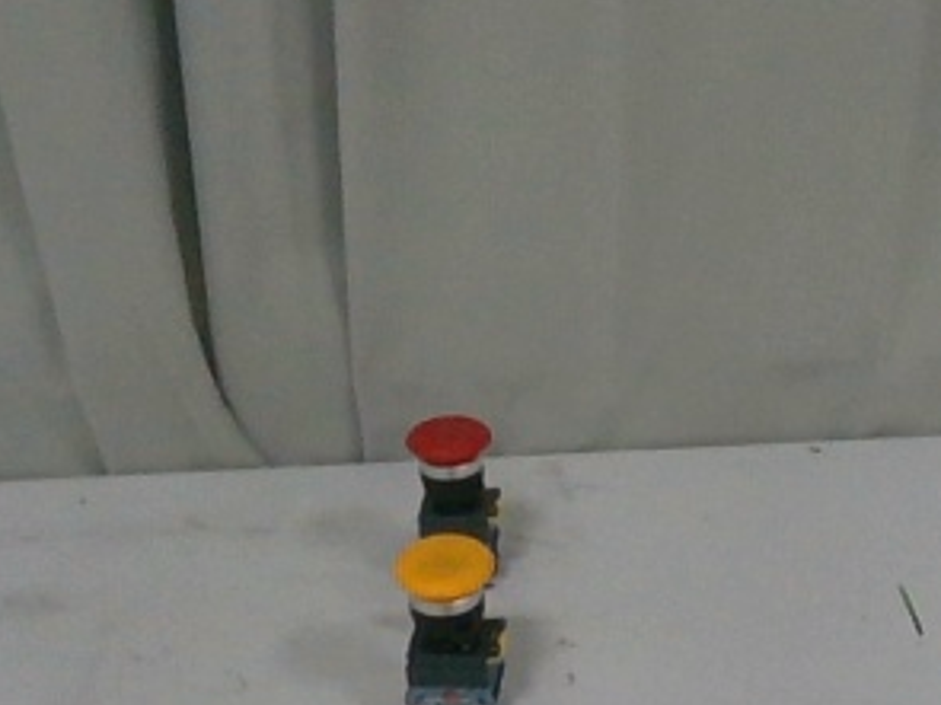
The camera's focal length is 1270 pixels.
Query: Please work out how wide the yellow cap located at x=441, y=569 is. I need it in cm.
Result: ~3.6 cm
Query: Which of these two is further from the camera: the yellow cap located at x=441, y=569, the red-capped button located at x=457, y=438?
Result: The red-capped button
